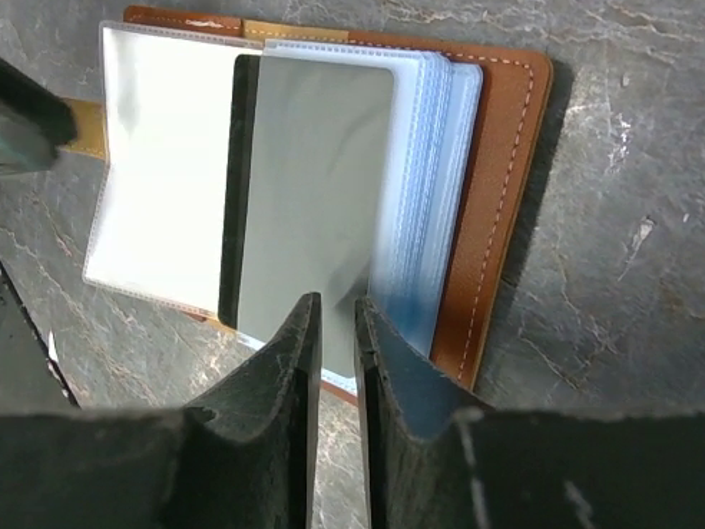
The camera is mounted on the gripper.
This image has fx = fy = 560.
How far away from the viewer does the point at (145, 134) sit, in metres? About 0.187 m.
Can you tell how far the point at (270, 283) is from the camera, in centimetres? About 17.0 cm.
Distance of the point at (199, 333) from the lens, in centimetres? About 21.7 cm.
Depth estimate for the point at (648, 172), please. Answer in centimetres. About 11.5 cm.
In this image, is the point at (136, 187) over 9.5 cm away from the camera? Yes.
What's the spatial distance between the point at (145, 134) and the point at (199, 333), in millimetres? About 77 mm.
